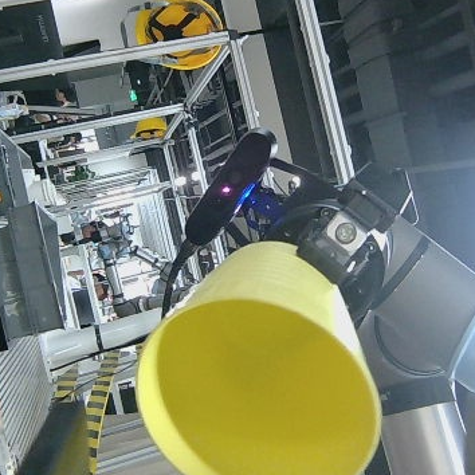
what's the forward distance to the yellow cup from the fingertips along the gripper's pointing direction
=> Approx. 6.1 in.
